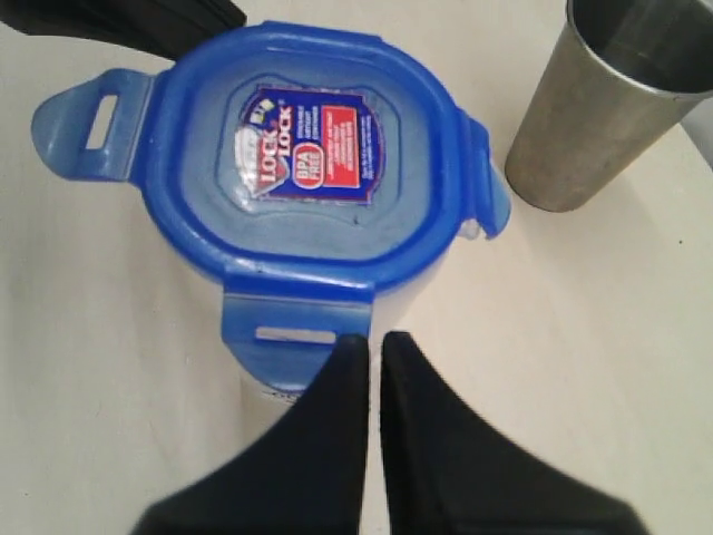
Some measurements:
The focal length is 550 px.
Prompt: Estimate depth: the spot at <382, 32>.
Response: It's roughly 41.0cm from the lens.

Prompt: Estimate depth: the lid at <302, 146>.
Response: It's roughly 13.5cm from the lens.

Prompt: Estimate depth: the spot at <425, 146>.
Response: It's roughly 14.2cm from the lens.

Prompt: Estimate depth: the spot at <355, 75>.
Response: It's roughly 15.0cm from the lens.

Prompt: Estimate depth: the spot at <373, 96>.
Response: It's roughly 14.7cm from the lens.

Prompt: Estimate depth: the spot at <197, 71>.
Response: It's roughly 14.4cm from the lens.

